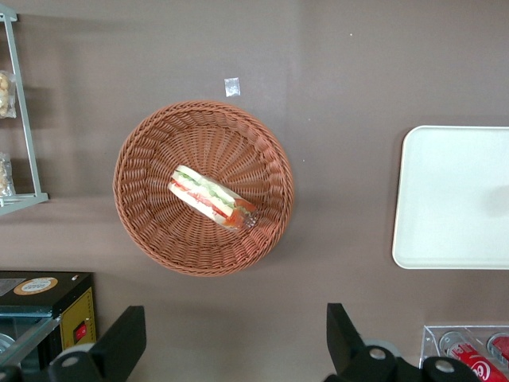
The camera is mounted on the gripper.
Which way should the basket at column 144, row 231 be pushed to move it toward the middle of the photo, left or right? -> Right
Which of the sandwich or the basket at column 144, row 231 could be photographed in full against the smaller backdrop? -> The sandwich
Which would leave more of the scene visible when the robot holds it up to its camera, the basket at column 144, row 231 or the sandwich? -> The sandwich
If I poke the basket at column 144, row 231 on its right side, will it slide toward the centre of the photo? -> No
